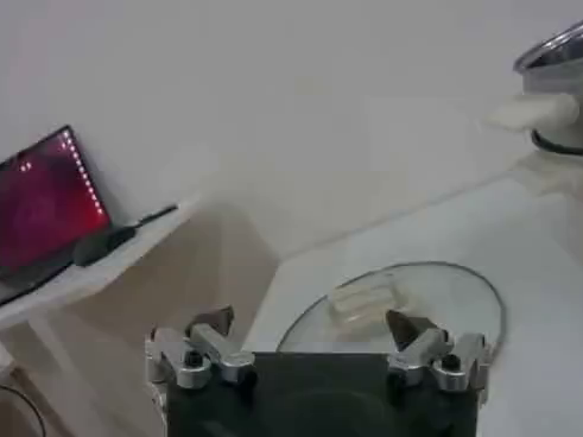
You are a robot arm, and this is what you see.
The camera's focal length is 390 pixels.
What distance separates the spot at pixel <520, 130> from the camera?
12in
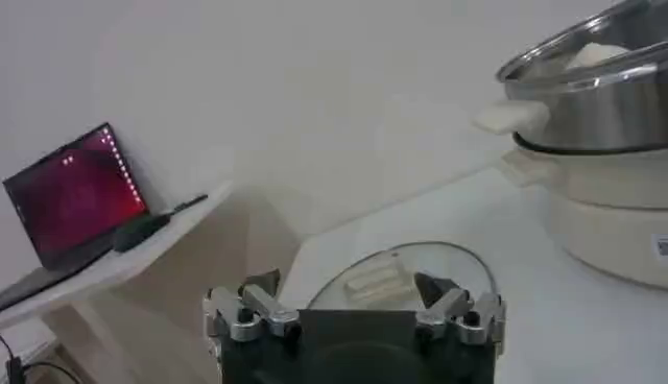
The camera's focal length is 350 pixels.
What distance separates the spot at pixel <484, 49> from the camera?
25in
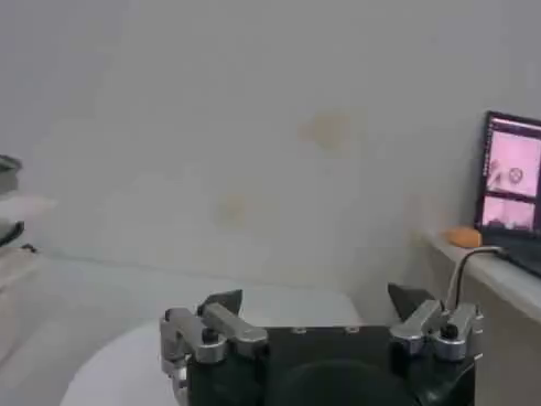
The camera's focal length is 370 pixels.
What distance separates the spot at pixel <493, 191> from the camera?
26in
